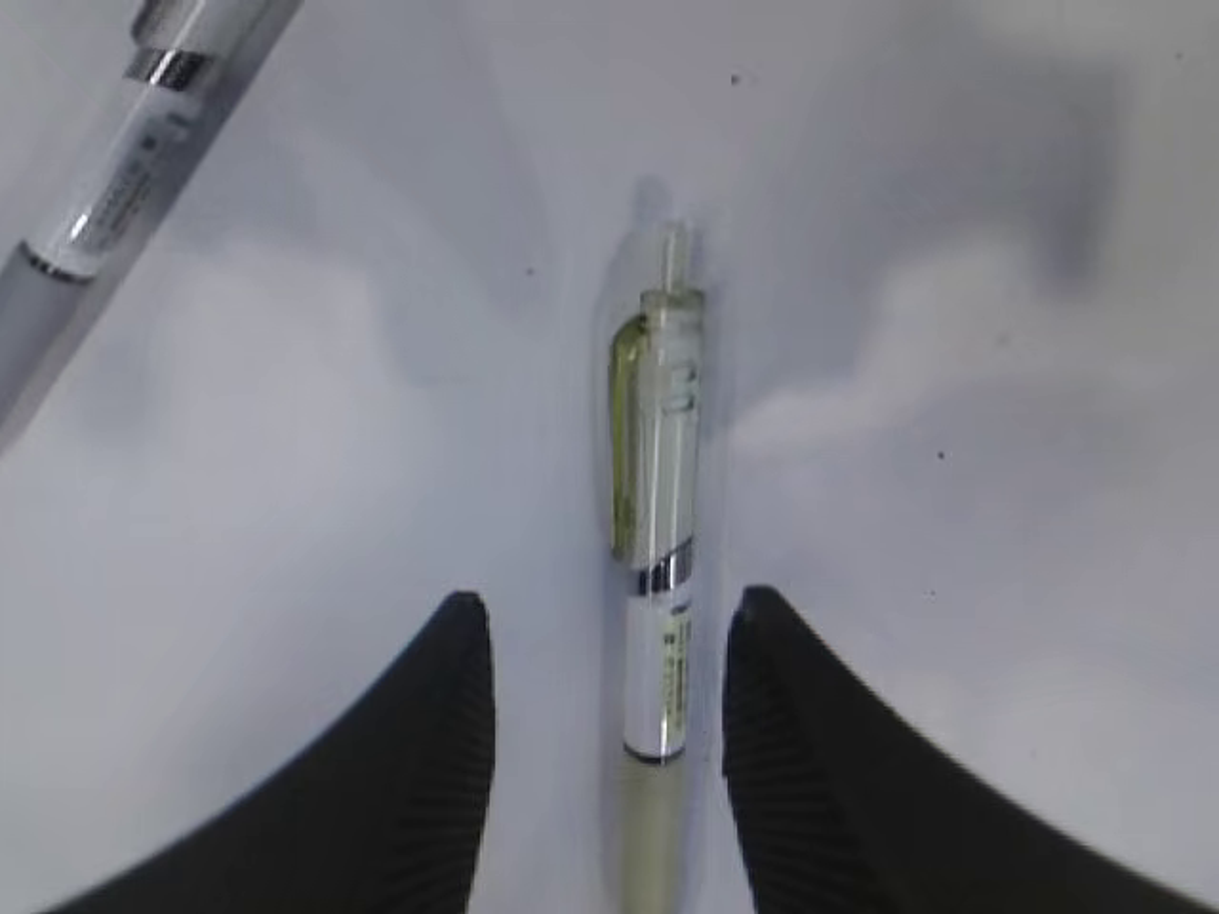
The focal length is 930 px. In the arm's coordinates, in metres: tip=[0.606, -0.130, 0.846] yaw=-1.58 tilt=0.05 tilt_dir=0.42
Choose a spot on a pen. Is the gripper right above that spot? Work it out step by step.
Pen: pixel (658, 343)
Going straight down, the gripper lands at: (604, 473)
Offset right in the image ~ 0.009 m
Offset up in the image ~ 0.023 m
Image right, in the arm's axes = (cos(yaw), sin(yaw)) = (cos(-1.58), sin(-1.58)) = (-0.009, -1.000)
Image up, in the arm's axes = (-sin(yaw), cos(yaw)) = (1.000, -0.009)
Move = offset right * image right + offset up * image up = 0.009 * (-0.009, -1.000) + 0.023 * (1.000, -0.009) = (0.023, -0.009) m
Goal = tip + move = (0.606, -0.130) + (0.023, -0.009) = (0.629, -0.139) m
Distance to move = sqrt(0.023**2 + (-0.009)**2) = 0.025 m
Lined up (within 0.02 m)? 0.025 >= 0.02, so no
